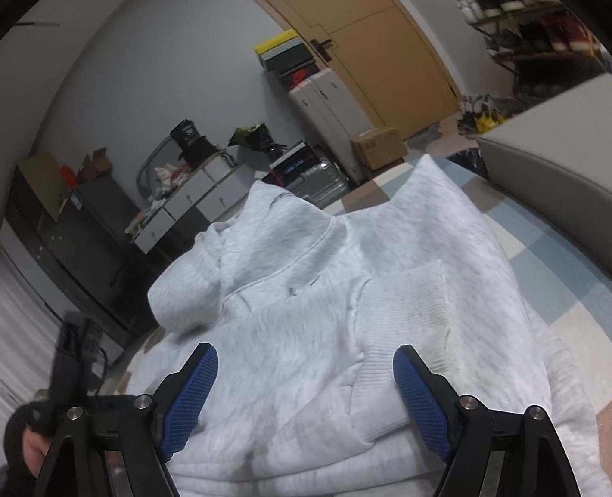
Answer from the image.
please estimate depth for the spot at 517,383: about 7.8 cm
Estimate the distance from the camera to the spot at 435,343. about 11.5 cm
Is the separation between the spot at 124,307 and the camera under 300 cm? yep
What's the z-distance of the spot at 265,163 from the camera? about 180.2 cm
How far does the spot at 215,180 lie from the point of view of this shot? about 154.4 cm
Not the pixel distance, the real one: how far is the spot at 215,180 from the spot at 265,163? about 41.5 cm
